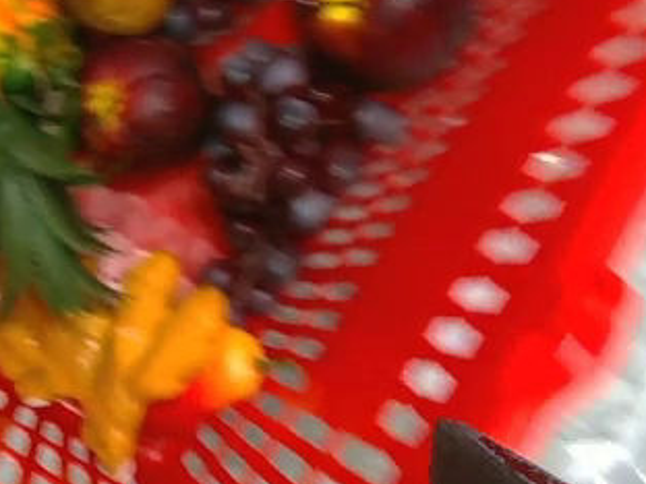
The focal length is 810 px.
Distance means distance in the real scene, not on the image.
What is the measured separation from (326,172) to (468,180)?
7.1cm

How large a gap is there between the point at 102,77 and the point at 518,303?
0.690ft

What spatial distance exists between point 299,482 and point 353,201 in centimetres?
17.8

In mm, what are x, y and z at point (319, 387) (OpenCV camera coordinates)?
(-1, 56, 307)

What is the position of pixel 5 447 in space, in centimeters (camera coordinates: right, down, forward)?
(-11.6, 7.5, 27.9)

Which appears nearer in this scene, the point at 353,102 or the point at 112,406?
the point at 112,406

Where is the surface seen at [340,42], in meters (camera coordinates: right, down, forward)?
(0.007, -0.089, 0.382)

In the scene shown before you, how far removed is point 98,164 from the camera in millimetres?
377

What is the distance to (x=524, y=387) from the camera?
0.698 ft

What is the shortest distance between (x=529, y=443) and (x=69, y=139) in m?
0.228

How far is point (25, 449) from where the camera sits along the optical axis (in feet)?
0.969

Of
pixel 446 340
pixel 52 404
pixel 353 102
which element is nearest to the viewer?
pixel 446 340

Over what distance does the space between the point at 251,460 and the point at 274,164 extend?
0.126 meters

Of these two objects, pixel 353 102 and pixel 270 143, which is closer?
pixel 270 143

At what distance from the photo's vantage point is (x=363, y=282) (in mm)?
339

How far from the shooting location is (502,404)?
0.213 m

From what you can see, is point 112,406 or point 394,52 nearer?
point 112,406

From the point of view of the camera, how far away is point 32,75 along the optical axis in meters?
0.309

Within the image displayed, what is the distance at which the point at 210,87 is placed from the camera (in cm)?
38.3

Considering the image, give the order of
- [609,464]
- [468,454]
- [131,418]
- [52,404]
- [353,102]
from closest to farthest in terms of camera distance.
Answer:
[468,454] → [131,418] → [52,404] → [353,102] → [609,464]

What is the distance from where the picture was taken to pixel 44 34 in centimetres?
31.3

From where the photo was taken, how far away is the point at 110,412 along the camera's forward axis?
338 mm

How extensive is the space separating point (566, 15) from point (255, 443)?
21.0cm
